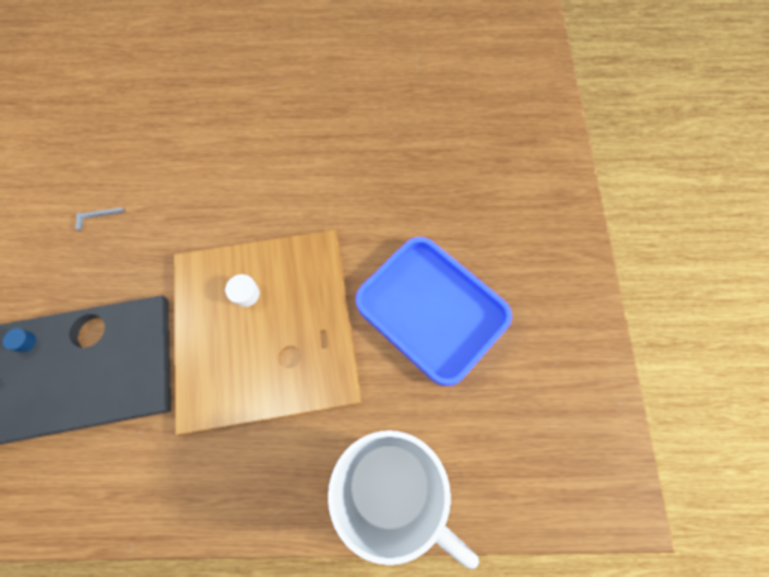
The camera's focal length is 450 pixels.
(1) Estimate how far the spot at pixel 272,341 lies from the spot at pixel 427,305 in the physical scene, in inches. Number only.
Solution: 6.3
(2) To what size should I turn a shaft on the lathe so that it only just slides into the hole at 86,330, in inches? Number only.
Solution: 1.4
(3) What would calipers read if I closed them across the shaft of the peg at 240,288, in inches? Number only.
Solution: 1.1
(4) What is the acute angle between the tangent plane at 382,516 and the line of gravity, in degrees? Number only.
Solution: 90
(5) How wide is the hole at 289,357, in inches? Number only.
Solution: 0.9
